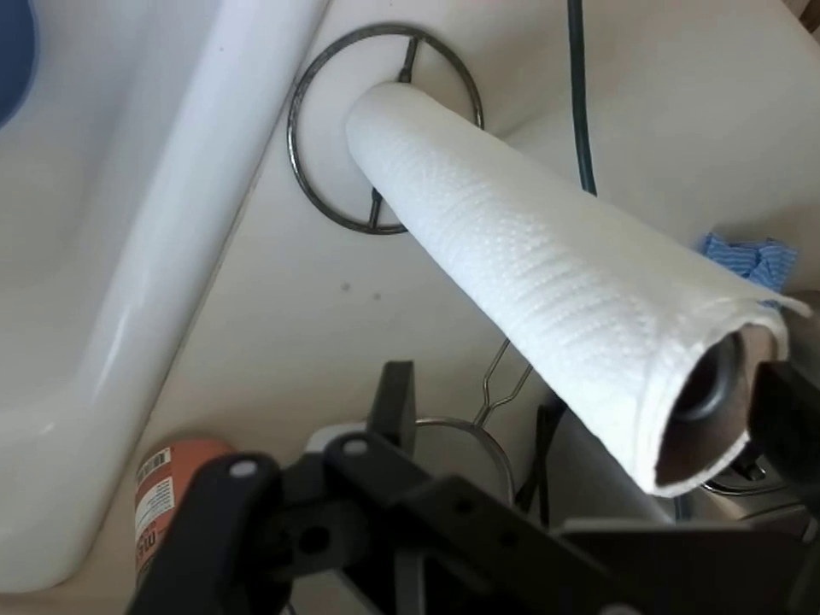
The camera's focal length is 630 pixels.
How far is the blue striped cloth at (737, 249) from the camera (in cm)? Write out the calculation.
Real span ~ 7.6 cm
Endpoints: (707, 236), (790, 272)
Span in the image = sqrt((790 - 707)**2 + (272 - 236)**2) = 90 px
Depth = focal length * real span / span in the image = 630 * 7.6 / 90 = 53.2 cm
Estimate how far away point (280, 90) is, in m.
0.340
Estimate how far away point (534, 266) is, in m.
0.201
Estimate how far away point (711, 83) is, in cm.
47.3
